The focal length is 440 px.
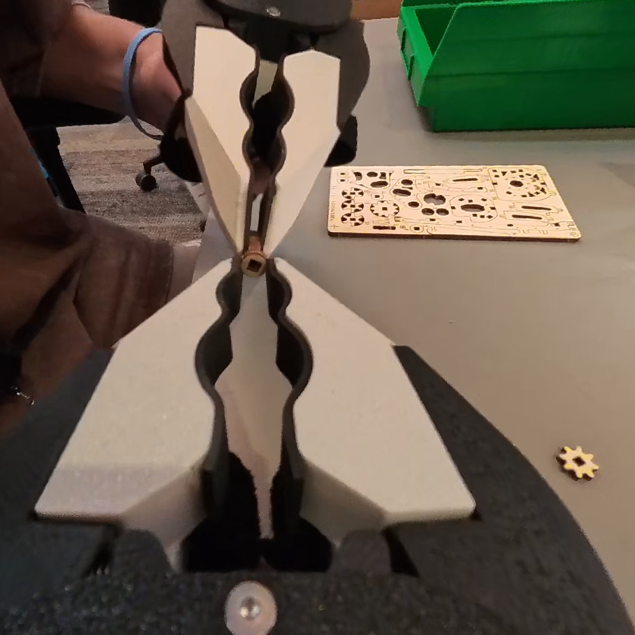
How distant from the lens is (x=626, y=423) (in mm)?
231

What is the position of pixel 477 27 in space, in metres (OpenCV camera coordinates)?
(0.115, -0.219, 0.345)

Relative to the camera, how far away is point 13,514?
0.06 metres

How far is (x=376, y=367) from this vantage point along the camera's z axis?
93 mm

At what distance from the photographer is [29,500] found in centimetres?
6.0

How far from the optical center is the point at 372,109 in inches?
17.85

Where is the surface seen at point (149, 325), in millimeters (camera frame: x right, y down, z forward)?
(-40, 2, 97)

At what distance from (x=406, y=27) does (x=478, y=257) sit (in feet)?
1.01

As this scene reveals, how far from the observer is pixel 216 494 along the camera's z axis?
0.08 m

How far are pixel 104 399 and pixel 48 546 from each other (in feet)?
0.09

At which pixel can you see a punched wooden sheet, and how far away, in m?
[451, 210], 0.336 m

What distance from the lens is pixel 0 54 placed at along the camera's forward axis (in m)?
0.29

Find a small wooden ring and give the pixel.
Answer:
(254, 267)

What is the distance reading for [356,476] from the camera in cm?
7.0
